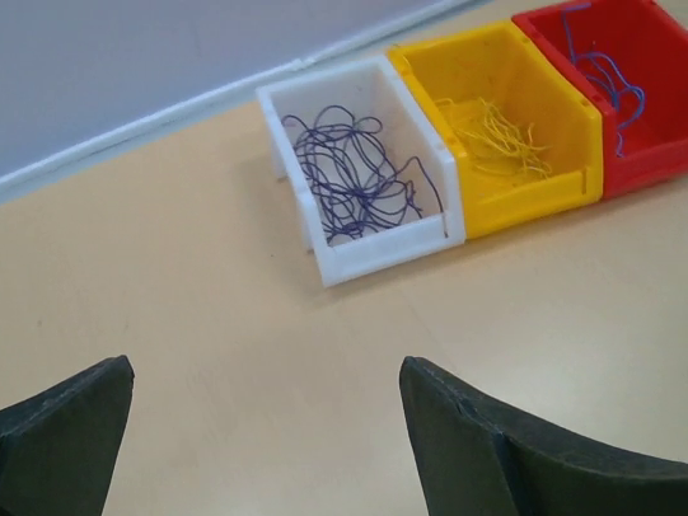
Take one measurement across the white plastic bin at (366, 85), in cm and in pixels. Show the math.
Actual size ~ 12.3 cm
Opposite edges: (293, 187), (442, 140)
Apparent size = sqrt((442 - 293)**2 + (187 - 140)**2) = 156 px
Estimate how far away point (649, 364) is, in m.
0.363
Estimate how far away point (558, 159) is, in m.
0.420
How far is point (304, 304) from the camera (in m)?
0.414
